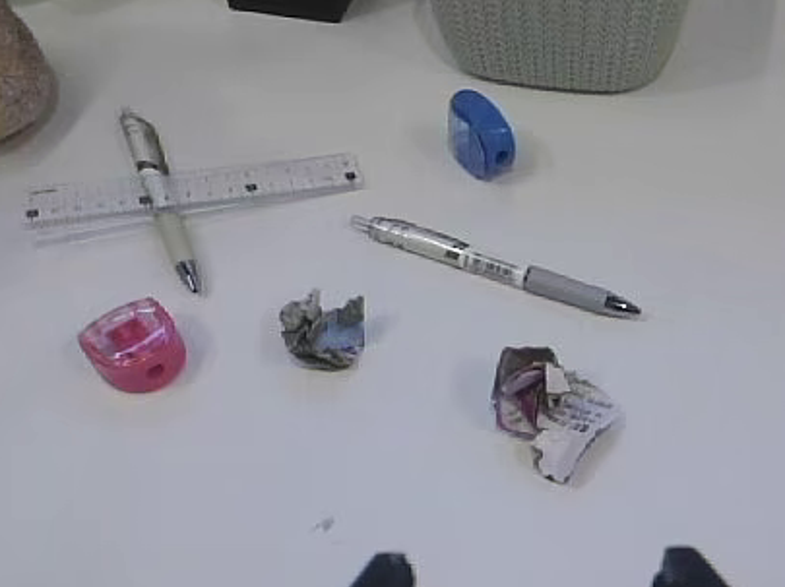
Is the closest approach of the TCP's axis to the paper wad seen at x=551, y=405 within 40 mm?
Nope
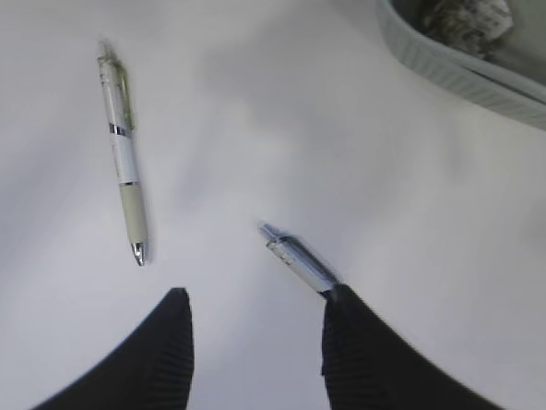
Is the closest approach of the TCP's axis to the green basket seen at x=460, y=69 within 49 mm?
Nope
